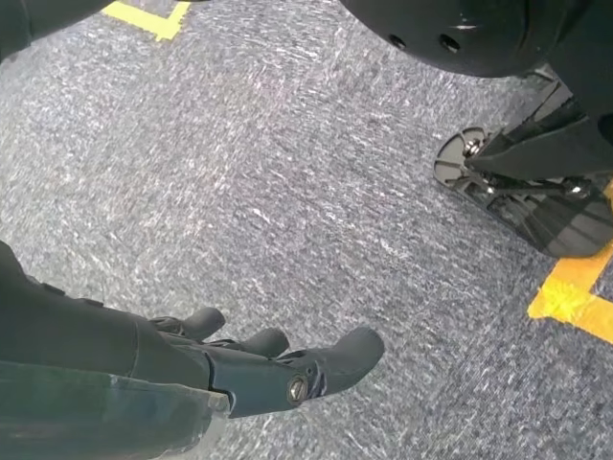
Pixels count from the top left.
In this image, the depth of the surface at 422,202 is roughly 65 centimeters.
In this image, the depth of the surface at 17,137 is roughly 123 centimeters.
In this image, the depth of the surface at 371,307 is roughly 64 centimeters.
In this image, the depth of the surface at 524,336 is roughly 55 centimeters.
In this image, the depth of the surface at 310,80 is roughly 80 centimeters.
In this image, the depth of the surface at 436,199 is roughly 64 centimeters.
